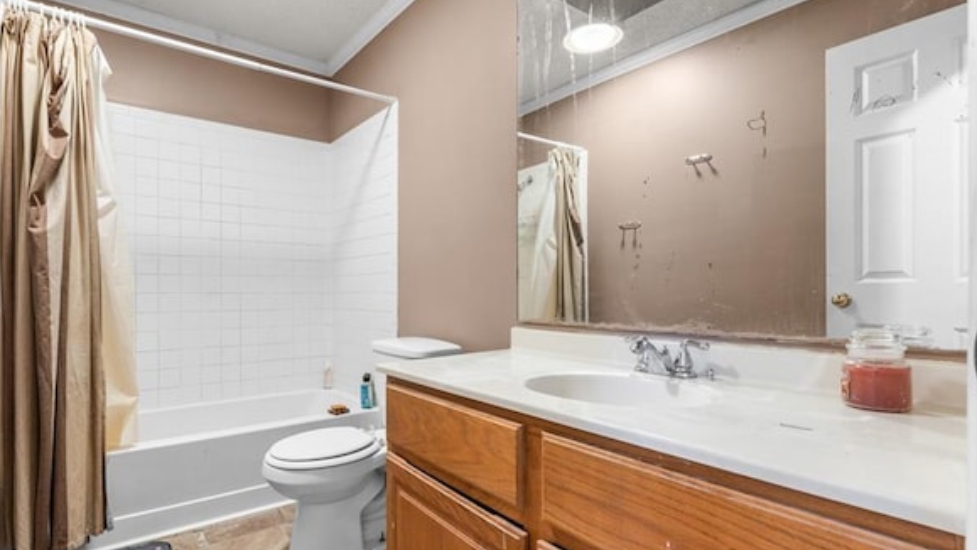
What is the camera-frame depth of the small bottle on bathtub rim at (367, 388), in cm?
255.8
